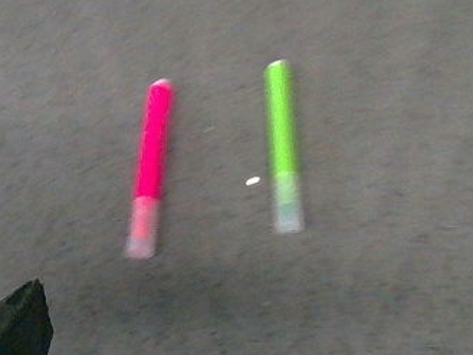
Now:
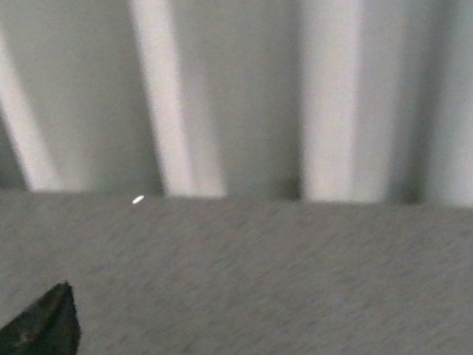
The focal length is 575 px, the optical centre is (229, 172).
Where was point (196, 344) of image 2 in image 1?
out of view
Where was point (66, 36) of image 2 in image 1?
out of view
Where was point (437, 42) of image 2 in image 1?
out of view
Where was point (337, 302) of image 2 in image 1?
[46, 34]
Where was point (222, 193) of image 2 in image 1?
out of view
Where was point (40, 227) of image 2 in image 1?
out of view
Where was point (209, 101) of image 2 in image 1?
out of view
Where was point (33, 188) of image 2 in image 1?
out of view
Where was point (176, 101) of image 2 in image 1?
out of view
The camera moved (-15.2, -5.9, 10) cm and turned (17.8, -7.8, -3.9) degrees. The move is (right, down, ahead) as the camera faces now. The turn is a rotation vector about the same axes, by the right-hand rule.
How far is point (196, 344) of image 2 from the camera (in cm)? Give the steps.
Match in image 1: out of view, so can't triangulate
Estimated depth ≈ 37.4 cm
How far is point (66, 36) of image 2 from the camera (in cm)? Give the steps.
Match in image 1: out of view, so can't triangulate
Estimated depth ≈ 44.4 cm
